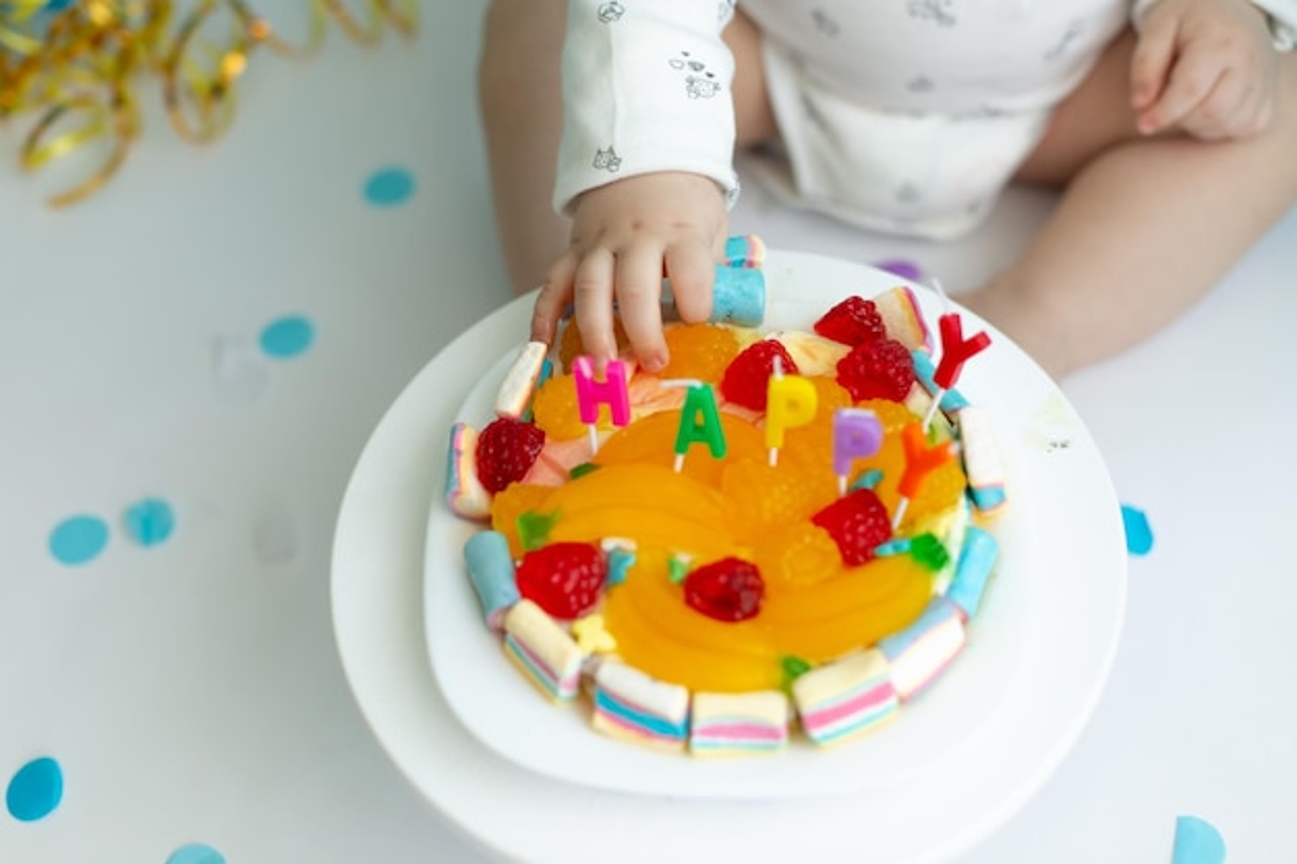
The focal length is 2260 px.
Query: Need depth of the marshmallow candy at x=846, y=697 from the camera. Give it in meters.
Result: Estimated at 0.699 m.
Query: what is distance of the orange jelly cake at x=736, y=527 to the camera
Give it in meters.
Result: Looks like 0.745 m.
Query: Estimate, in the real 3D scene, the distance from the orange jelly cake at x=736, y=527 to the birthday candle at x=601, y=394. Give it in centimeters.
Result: Around 6.4 cm, point to point.
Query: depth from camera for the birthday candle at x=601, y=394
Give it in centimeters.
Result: The depth is 75.6 cm.
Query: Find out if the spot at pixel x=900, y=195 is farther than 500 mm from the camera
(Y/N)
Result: Y
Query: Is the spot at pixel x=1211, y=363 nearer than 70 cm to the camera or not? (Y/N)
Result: N
